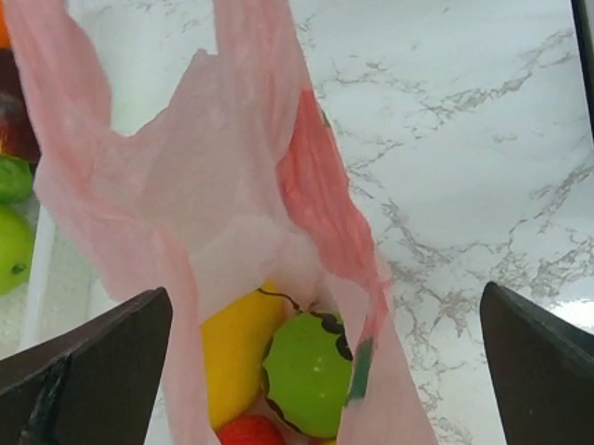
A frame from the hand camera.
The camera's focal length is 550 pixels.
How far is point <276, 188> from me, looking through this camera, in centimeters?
15.6

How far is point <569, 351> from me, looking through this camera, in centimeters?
9.7

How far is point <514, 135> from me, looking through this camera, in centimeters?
43.1

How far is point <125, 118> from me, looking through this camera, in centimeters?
54.3

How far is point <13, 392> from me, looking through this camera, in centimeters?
8.0

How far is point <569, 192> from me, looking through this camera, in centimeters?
40.5

